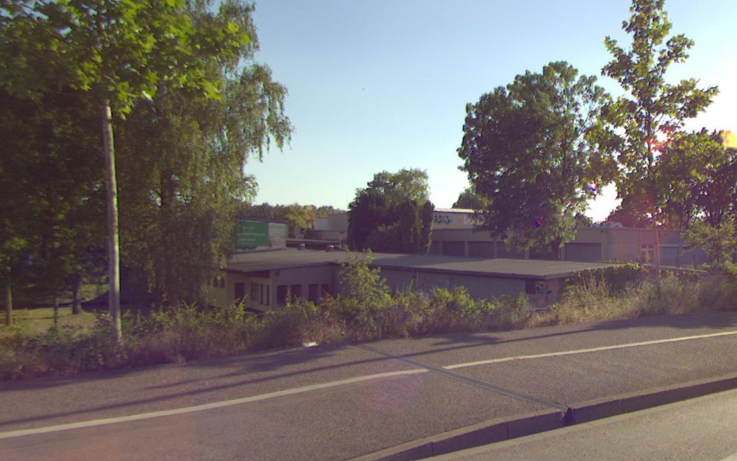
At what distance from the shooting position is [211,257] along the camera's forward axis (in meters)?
38.3

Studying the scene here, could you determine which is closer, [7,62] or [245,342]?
[7,62]

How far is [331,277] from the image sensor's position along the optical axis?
145 ft

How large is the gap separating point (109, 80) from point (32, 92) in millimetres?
825

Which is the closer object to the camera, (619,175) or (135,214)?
(619,175)

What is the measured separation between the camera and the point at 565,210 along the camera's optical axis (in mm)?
46125

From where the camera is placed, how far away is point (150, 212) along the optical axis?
32.7 m

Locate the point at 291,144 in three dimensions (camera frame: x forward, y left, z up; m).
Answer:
(37.91, 3.98, 4.42)

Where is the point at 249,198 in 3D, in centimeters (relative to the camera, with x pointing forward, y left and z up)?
(3825, 618, 162)

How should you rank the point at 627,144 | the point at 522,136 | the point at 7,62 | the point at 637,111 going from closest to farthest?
the point at 7,62 → the point at 637,111 → the point at 627,144 → the point at 522,136

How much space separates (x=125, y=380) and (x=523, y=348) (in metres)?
4.61

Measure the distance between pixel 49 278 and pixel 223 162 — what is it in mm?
9652

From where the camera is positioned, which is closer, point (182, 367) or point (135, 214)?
point (182, 367)

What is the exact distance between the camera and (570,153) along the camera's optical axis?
46.4 meters

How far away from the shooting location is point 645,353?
838cm

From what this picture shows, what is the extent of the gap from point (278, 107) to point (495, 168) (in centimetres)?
1453

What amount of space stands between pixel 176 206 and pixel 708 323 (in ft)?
85.9

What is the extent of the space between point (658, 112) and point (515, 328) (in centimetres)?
761

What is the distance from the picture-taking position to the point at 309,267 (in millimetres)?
43392

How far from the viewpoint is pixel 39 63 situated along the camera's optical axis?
28.8 feet

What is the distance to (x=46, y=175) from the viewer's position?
33101mm

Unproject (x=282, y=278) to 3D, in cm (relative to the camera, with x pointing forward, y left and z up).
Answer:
(4254, 498, -281)

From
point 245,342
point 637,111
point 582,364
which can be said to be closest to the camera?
point 582,364
